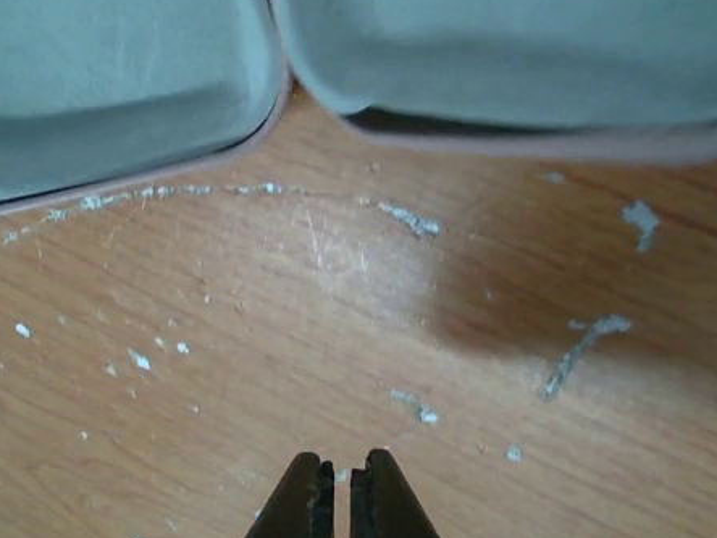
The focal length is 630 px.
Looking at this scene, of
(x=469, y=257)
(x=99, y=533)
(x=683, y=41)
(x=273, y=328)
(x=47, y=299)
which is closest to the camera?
(x=683, y=41)

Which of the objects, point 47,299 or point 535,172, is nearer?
point 535,172

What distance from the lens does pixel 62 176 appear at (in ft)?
0.369

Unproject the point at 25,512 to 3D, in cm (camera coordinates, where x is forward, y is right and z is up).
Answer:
(20.8, -11.2, -8.2)

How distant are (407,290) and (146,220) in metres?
0.058

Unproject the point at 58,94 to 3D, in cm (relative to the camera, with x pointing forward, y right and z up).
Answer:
(10.9, -5.3, 3.1)

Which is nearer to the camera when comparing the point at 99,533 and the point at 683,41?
the point at 683,41

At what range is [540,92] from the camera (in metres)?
0.088

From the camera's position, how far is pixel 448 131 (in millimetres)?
96

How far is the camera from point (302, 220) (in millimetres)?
114

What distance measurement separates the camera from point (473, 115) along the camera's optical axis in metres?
0.093

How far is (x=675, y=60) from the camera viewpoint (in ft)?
0.263

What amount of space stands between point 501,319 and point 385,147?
3.4cm

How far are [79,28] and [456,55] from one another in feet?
0.211

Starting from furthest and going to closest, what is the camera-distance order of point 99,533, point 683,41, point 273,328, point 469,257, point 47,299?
point 99,533 > point 47,299 > point 273,328 > point 469,257 > point 683,41

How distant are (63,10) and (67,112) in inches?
0.68

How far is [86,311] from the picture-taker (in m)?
0.150

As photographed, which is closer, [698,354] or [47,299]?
[698,354]

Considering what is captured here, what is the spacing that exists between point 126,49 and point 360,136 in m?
0.043

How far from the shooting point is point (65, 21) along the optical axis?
0.105 meters

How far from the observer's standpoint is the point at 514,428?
4.48 inches

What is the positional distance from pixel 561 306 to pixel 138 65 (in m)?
0.081

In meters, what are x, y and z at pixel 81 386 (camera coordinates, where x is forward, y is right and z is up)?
(0.163, -0.073, -0.031)
